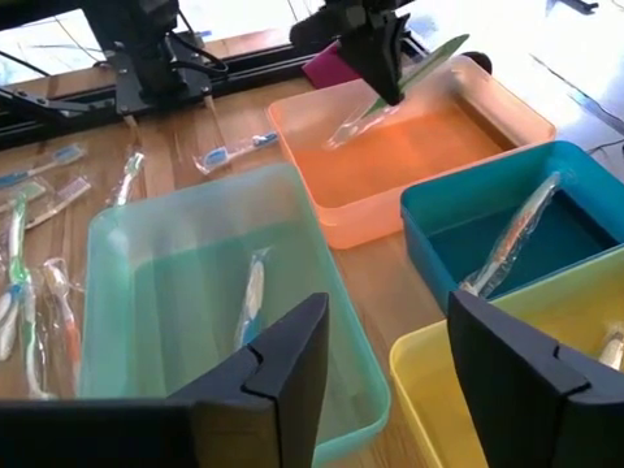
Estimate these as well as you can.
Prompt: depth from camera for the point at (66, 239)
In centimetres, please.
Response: Its depth is about 46.1 cm.

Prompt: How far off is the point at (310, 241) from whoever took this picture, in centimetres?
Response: 41.9 cm or so.

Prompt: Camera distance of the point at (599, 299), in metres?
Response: 0.326 m.

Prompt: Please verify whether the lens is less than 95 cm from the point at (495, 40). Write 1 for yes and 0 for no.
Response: 0

